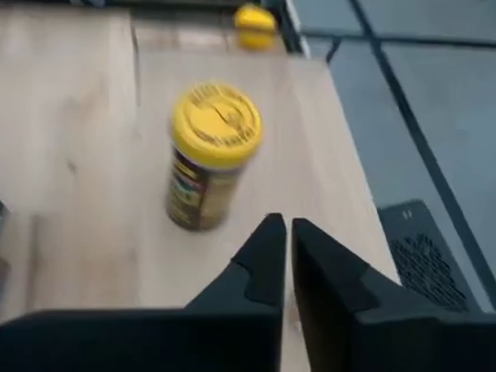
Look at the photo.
Input: How far into the scene is the yellow-lidded jar located at (214, 121), counting from the camera? Measure in meters.
Output: 0.19 m
Input: Looking at the yellow-lidded jar located at (214, 121), how wide is it? Measure in meters.
Output: 0.04 m
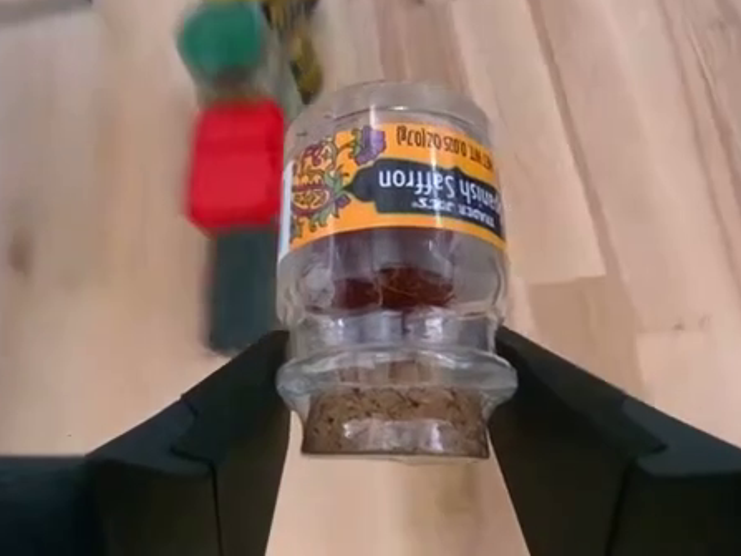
Input: How far into the scene is the jar located at (397, 379), counting from the camera? Measure in meters.
Output: 0.08 m
Input: Looking at the jar located at (397, 379), how wide is it? Measure in meters.
Output: 0.04 m
